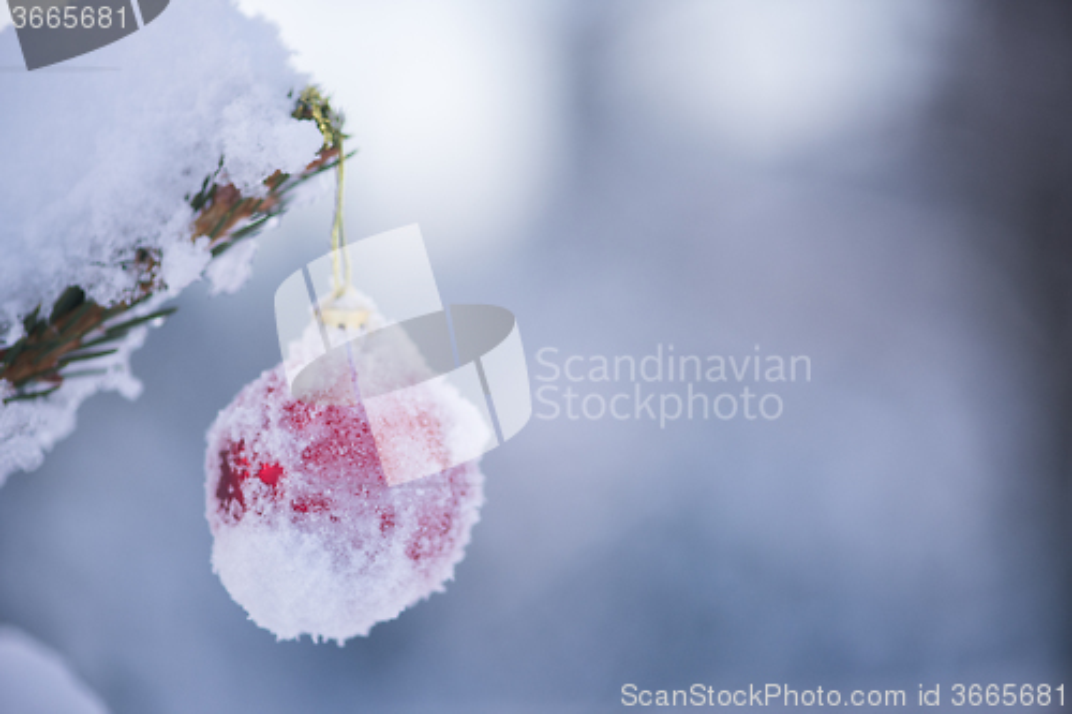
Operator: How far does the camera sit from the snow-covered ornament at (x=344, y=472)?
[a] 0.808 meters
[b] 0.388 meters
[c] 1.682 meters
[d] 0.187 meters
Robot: [d]
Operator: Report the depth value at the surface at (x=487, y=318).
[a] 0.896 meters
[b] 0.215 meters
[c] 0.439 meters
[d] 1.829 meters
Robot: [b]
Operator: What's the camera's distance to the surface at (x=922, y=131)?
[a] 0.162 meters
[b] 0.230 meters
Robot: [b]
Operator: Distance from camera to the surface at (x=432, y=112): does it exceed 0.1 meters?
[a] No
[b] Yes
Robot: [b]
